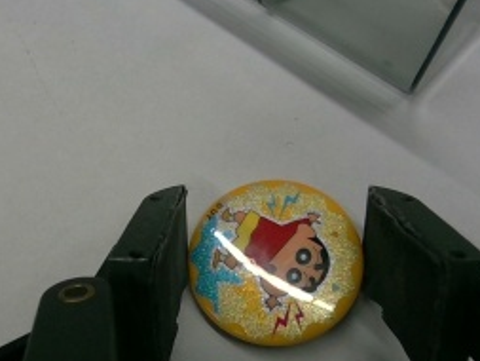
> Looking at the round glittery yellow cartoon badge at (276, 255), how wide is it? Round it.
That'd be about 4 centimeters.
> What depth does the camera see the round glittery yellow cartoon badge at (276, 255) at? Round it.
Approximately 9 centimeters.
